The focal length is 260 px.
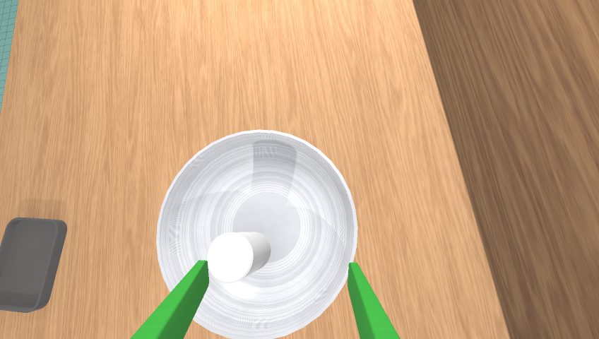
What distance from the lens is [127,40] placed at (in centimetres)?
37.2

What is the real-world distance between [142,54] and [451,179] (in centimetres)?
43.2

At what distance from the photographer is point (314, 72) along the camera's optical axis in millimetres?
329

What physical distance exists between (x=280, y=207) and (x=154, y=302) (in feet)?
0.57

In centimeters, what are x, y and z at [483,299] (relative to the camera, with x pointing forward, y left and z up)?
(25.3, -18.0, -12.7)

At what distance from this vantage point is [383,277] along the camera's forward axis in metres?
0.27

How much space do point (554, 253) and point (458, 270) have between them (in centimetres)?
44.5

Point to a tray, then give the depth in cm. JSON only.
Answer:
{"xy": [30, 262], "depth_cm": 30.8}

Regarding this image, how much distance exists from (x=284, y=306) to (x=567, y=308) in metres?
0.62

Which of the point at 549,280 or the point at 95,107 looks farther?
the point at 549,280

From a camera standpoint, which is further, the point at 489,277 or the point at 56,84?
the point at 56,84

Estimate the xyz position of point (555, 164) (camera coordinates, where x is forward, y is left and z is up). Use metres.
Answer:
(0.489, -0.484, 0.009)

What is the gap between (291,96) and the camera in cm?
32.4

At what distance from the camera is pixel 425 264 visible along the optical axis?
26.5 cm

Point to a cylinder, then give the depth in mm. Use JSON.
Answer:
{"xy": [237, 256], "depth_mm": 212}

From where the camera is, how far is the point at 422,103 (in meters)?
0.30

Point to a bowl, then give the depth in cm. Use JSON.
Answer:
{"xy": [273, 206], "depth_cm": 29.1}

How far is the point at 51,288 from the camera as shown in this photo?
300mm

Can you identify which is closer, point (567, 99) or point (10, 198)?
point (10, 198)

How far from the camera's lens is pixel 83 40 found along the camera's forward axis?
38.1cm
